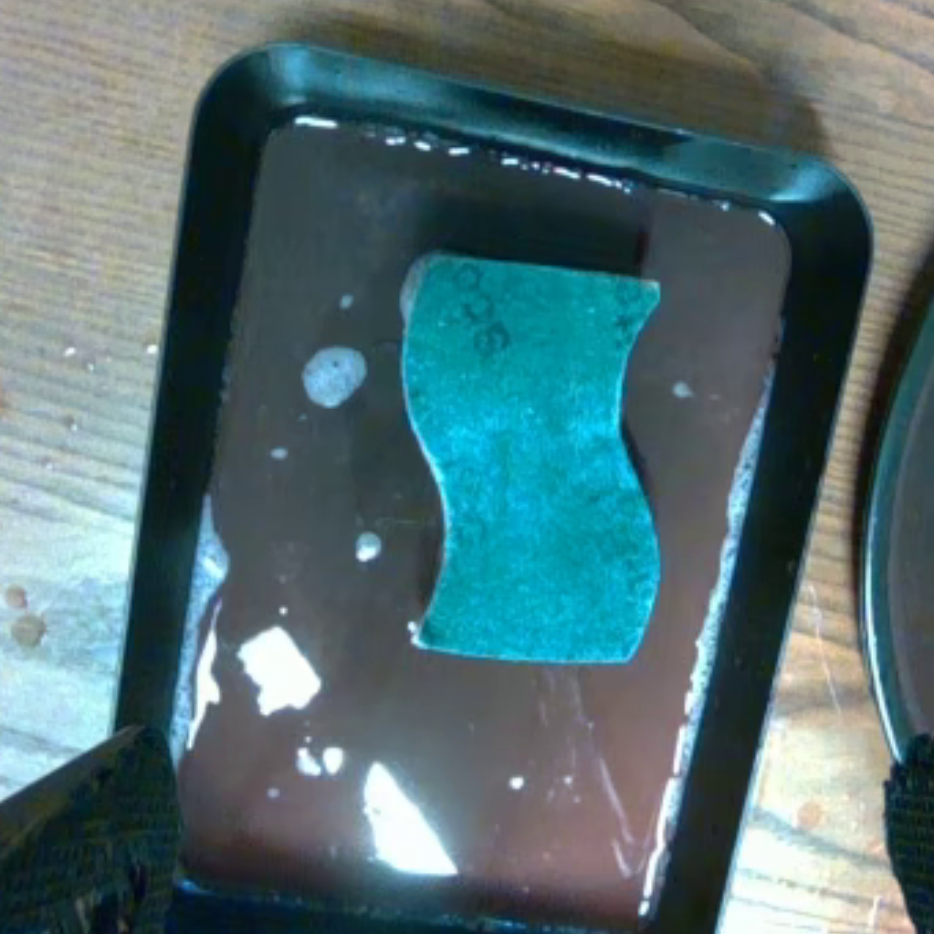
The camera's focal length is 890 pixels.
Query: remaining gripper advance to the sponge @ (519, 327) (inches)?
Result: 6.6 inches
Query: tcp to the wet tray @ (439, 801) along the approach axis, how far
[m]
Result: 0.147 meters
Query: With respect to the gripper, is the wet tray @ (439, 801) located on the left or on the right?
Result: left
